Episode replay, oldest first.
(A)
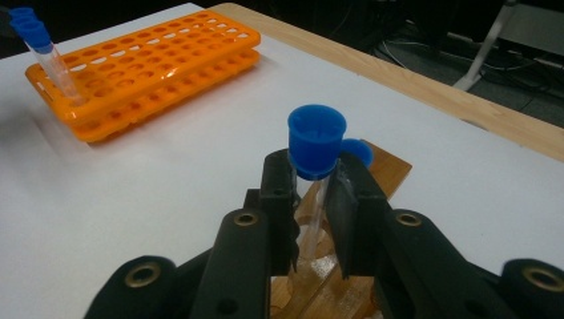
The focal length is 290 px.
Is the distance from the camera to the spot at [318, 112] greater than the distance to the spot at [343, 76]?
No.
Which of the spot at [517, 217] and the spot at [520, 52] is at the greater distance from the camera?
The spot at [520, 52].
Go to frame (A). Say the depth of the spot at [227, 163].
28.1 centimeters.
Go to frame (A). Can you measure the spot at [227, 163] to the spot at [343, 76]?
20.8 centimeters.
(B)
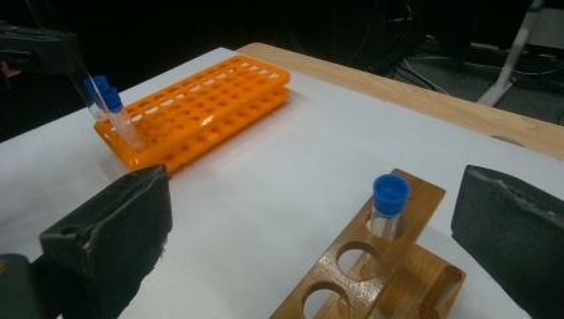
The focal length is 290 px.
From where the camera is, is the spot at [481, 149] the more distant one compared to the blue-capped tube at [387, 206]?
Yes.
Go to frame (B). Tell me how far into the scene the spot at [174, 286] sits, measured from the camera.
24.4 centimeters.
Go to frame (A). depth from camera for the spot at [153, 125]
32.0 centimeters.
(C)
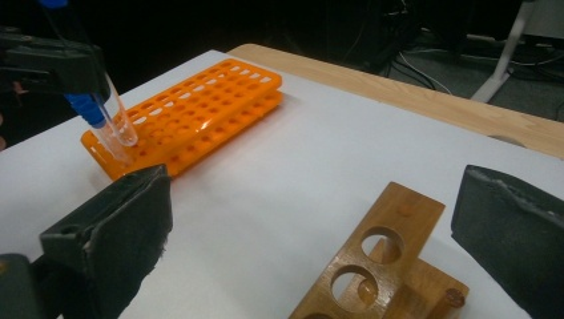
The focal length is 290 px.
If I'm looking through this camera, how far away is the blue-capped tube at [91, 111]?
24.6 centimeters.
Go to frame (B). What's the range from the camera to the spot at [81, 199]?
33.4 centimeters.
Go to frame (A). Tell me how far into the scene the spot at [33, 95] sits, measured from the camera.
35.8 centimeters.
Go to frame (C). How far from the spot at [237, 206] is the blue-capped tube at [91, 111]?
15.8 centimeters.
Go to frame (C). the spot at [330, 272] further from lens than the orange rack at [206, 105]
No.
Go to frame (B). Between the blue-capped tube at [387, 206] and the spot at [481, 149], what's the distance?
25.6 centimeters.
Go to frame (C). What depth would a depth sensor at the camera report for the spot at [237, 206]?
30.0 centimeters.
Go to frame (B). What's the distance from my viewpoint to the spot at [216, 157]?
36.2 centimeters.
